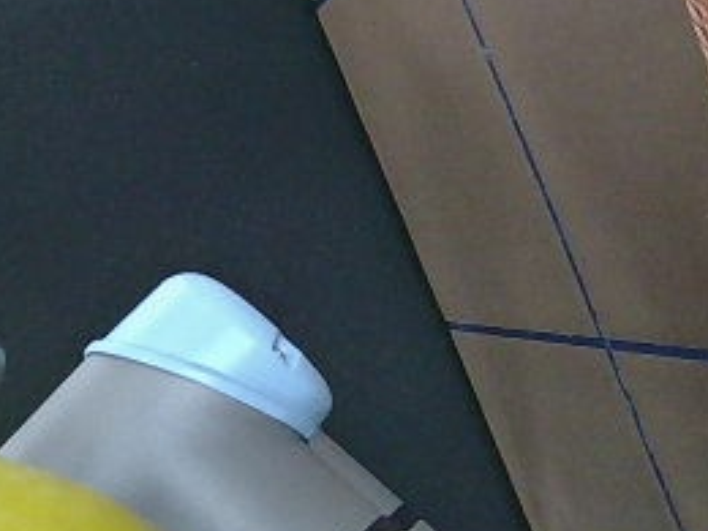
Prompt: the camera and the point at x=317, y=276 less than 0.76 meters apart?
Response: Nope.

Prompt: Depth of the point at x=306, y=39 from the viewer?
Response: 1.43 meters.

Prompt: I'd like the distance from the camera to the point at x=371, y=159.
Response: 1.45 meters.

